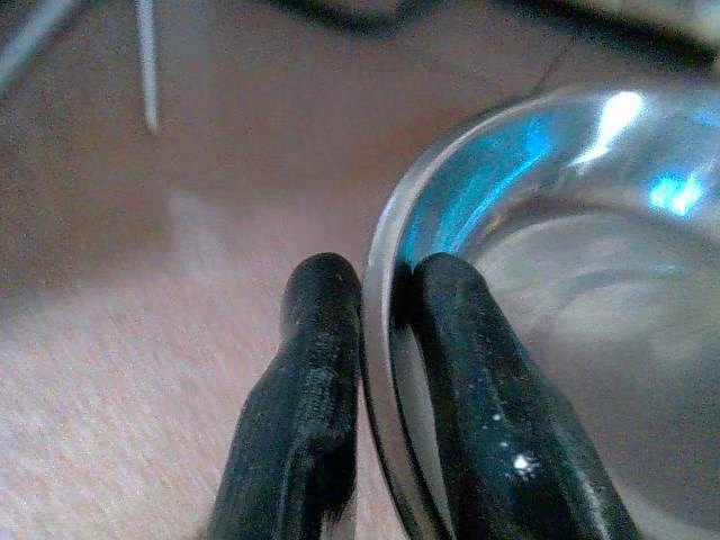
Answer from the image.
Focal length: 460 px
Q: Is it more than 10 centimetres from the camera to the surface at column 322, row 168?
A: Yes.
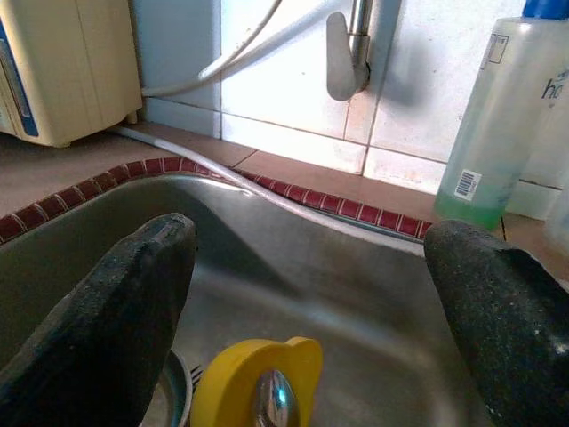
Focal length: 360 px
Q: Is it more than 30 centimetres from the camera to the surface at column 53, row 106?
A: Yes.
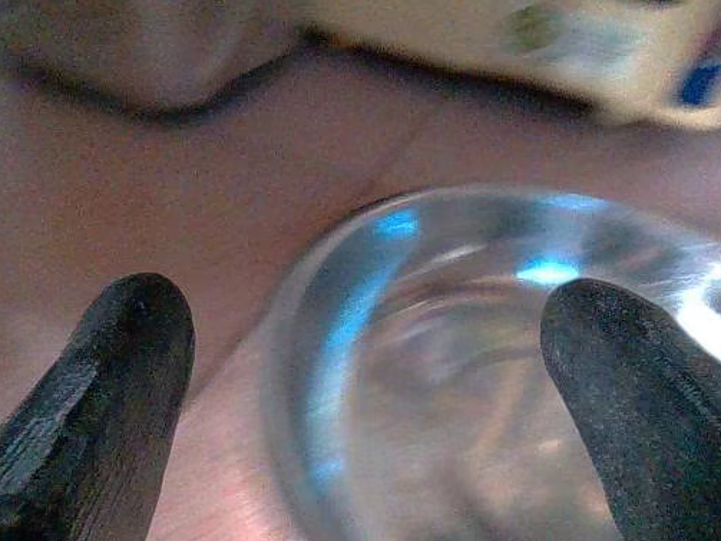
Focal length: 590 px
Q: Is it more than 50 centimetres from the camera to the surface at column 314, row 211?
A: No.
